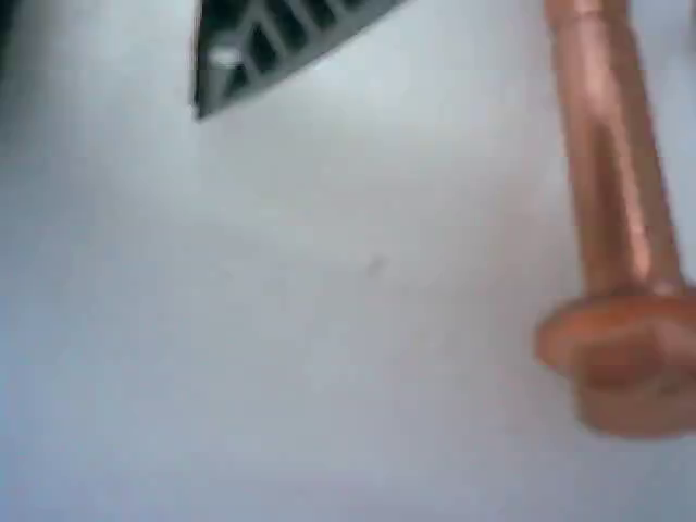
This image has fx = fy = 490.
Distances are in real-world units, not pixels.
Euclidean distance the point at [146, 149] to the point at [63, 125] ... 2.2 centimetres.
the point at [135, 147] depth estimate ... 13.3 centimetres.
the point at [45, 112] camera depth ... 13.1 centimetres.
